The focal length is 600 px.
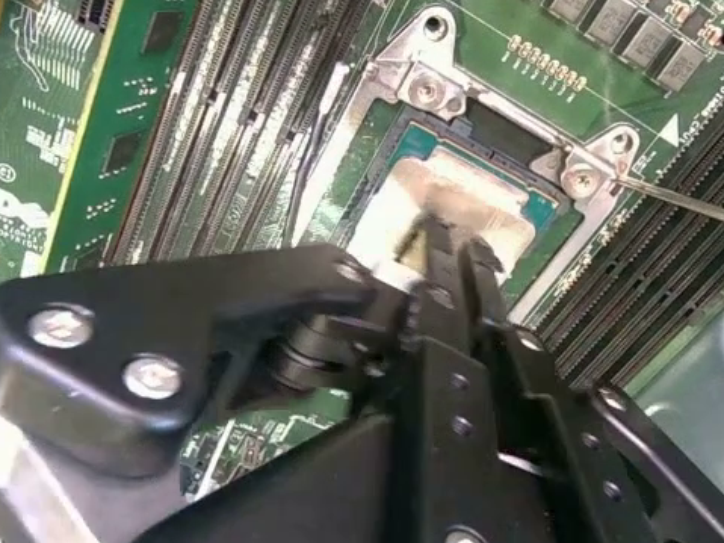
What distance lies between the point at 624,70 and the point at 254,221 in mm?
103

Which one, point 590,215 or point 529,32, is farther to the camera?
point 590,215

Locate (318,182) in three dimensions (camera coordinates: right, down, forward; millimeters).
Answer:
(-11, -24, 162)

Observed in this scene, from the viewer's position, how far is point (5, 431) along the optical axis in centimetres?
6.5

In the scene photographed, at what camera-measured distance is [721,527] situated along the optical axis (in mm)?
89

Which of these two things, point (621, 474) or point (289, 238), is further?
point (289, 238)

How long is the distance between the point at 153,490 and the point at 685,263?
0.152 meters

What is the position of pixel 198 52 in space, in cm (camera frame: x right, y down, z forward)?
(-3.8, -5.1, 14.6)

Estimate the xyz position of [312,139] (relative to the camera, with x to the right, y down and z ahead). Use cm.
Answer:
(-1.3, -3.3, 15.6)

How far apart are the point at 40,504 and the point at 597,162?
0.451 ft

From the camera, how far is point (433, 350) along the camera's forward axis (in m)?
0.095

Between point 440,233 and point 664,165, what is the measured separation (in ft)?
0.205

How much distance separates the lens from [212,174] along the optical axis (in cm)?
16.2

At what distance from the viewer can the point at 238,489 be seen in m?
0.065

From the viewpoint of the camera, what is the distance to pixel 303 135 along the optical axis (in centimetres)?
15.6

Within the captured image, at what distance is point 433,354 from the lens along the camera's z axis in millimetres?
94

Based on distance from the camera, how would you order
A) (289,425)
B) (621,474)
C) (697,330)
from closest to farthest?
(621,474), (697,330), (289,425)

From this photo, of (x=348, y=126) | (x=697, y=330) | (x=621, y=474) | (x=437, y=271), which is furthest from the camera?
(x=697, y=330)

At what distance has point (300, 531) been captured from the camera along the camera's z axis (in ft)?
0.203

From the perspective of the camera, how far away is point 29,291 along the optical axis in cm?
7.2

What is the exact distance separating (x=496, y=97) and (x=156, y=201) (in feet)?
0.306

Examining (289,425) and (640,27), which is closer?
(640,27)

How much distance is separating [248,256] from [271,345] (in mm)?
17
